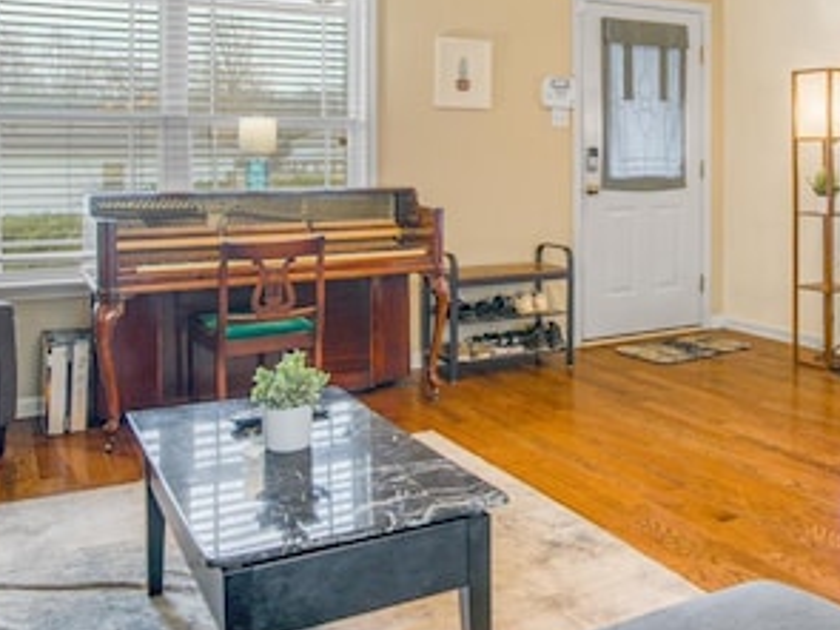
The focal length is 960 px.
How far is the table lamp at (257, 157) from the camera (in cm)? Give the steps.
Endpoints: (257, 115), (257, 190)
Actual size ≈ 35.7 cm
Apparent size = 190 - 115 = 75 px
Distance = focal length × actual size / apparent size = 960 × 35.7 / 75 = 457.0 cm
